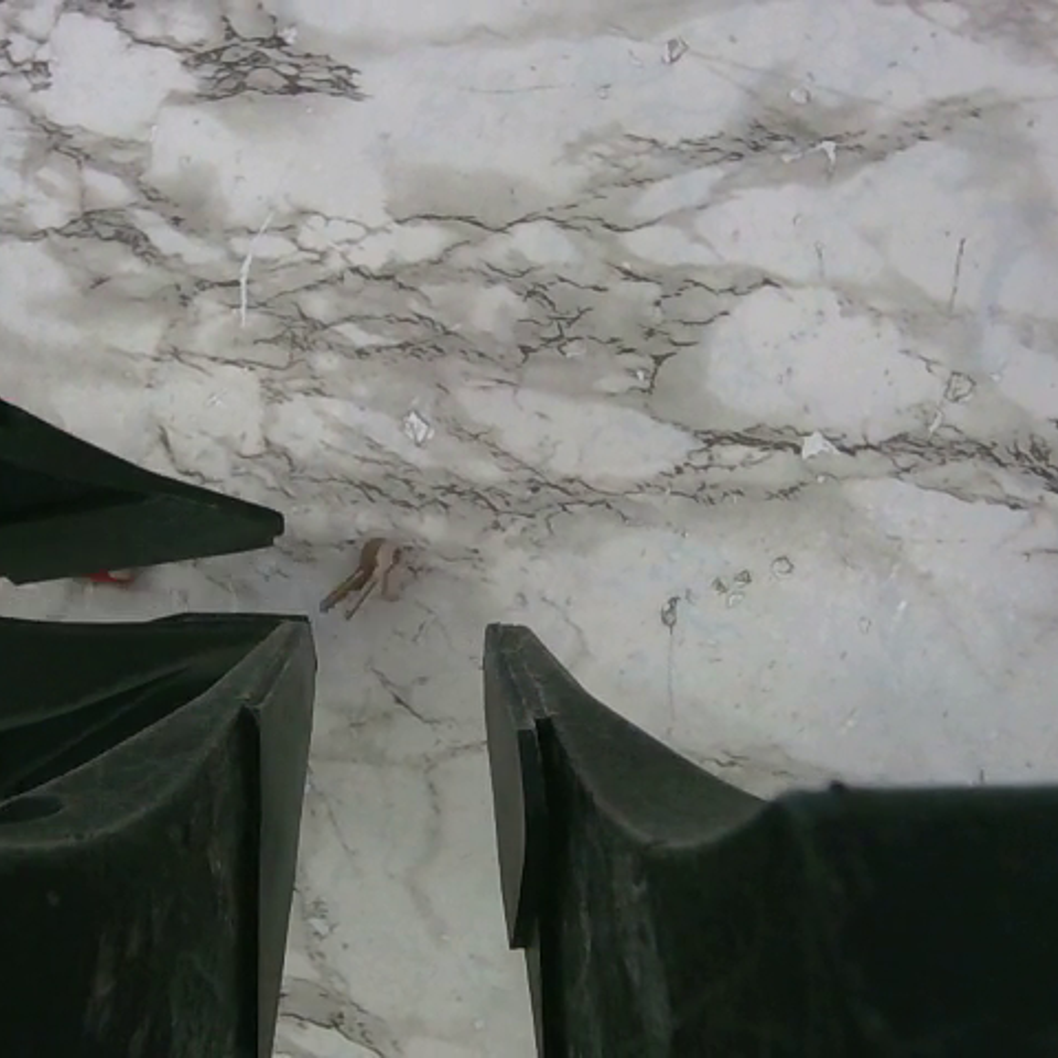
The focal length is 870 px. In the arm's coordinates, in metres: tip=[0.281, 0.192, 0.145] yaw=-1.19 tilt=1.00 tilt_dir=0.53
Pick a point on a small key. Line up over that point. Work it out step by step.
Small key: pixel (364, 574)
Going straight down, the gripper lands at: (500, 630)
Gap right in the image ≈ -0.044 m
Gap up in the image ≈ 0.019 m
Image right, in the arm's axes = (cos(yaw), sin(yaw)) = (cos(-1.19), sin(-1.19)) = (0.372, -0.928)
Image up, in the arm's axes = (-sin(yaw), cos(yaw)) = (0.928, 0.372)
Move = gap right × image right + gap up × image up = -0.044 × (0.372, -0.928) + 0.019 × (0.928, 0.372) = (0.001, 0.048) m
New position = tip + move = (0.281, 0.192) + (0.001, 0.048) = (0.282, 0.240) m
Distance to move = √(0.001² + 0.048²) = 0.048 m
Already lined up (within 0.02 m)? 0.048 ≥ 0.02, so no
